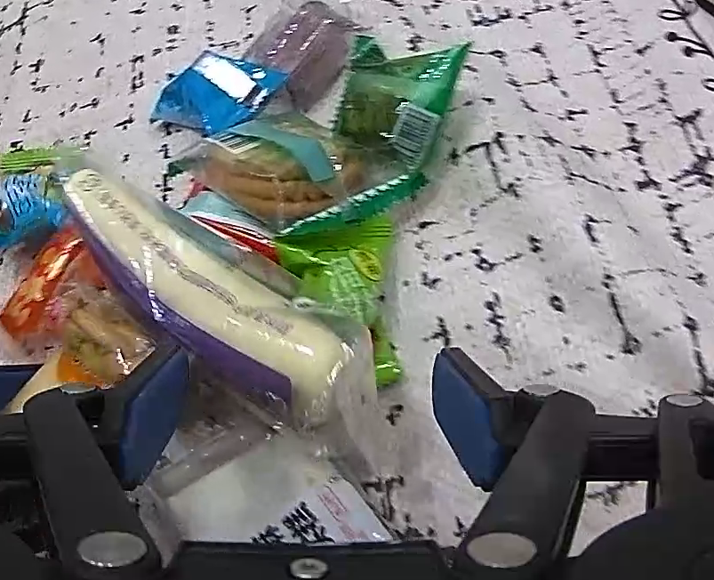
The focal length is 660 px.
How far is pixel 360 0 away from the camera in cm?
28.6

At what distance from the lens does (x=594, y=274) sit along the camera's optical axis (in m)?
0.20

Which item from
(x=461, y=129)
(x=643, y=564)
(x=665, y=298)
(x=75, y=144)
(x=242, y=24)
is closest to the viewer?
(x=643, y=564)

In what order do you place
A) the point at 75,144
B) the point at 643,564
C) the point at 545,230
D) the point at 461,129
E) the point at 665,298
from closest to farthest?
1. the point at 643,564
2. the point at 665,298
3. the point at 545,230
4. the point at 461,129
5. the point at 75,144

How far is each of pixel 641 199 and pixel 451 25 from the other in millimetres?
125

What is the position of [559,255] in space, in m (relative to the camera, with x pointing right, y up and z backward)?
(0.066, 0.010, -0.210)

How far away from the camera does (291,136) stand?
0.23m

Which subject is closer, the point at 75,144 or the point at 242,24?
the point at 75,144

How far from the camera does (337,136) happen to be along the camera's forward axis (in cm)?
23.2

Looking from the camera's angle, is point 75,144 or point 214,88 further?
point 75,144

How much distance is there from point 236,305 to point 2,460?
0.299 feet

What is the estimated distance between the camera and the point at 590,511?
0.597 feet

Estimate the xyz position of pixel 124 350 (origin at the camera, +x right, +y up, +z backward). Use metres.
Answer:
(-0.069, -0.019, -0.191)

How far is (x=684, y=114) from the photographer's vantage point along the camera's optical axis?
229 mm

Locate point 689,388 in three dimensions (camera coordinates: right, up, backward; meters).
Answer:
(0.099, -0.032, -0.181)

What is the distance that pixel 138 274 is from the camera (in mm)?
173

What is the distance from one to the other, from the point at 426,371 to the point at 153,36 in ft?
0.72

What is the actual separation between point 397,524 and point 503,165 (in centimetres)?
12.6

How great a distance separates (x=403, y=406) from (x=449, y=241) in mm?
60

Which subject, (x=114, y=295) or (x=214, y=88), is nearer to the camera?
(x=114, y=295)

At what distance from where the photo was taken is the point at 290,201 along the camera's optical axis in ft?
0.70

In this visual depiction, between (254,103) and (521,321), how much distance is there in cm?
12.8

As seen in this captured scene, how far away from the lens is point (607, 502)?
183 millimetres
